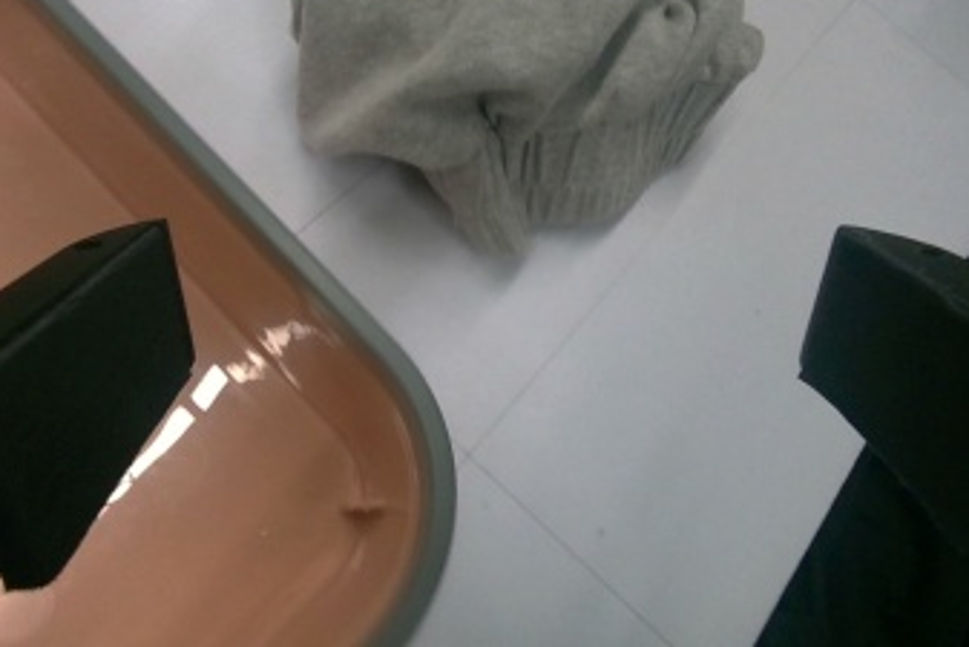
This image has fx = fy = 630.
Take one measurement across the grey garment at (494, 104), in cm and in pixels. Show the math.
True size: about 14.6 cm
Edge pixels: (300, 104), (717, 104)
Size in pixels = 717 - 300 = 417 px
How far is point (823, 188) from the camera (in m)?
0.265
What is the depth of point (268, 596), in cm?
17.5
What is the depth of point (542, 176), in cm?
20.6
